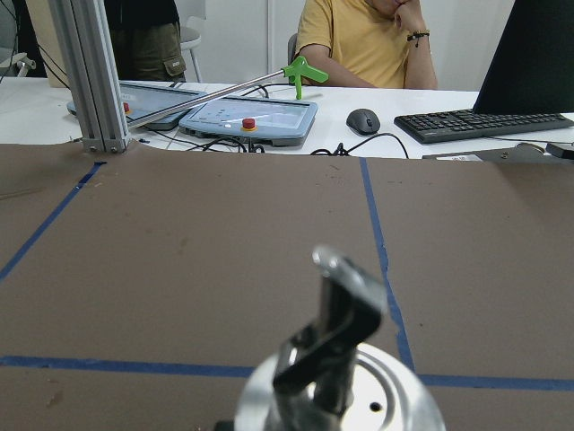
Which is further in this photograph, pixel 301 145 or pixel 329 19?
pixel 329 19

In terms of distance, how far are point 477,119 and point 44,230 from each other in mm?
971

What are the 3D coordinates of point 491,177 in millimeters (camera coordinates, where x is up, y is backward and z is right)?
(55, -618, 303)

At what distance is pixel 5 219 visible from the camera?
0.50 m

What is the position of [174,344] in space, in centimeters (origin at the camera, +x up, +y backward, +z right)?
(-11.2, -35.7, -9.8)

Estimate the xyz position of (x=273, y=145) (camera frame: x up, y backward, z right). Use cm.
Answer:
(15.2, -91.3, -3.3)

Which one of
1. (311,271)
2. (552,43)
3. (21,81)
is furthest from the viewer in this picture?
(21,81)

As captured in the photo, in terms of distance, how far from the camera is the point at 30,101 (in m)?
1.14

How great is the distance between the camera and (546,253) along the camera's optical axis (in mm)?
472

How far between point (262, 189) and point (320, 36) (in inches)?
39.09

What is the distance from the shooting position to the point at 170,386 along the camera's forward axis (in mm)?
324

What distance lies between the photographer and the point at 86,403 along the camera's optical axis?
1.017ft

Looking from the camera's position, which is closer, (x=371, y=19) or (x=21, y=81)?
(x=21, y=81)

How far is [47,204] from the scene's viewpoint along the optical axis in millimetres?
530

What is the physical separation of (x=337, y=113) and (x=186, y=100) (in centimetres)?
39.8

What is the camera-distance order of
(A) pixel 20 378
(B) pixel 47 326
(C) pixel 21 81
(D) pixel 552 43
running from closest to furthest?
(A) pixel 20 378 → (B) pixel 47 326 → (D) pixel 552 43 → (C) pixel 21 81

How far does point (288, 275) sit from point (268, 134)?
21.01 inches

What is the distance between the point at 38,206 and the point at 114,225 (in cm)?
11.4

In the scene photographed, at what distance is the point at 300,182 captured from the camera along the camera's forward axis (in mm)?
592

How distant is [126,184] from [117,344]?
0.917 ft

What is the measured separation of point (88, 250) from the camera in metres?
0.46

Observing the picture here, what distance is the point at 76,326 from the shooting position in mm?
370

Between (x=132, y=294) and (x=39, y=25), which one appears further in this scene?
(x=39, y=25)
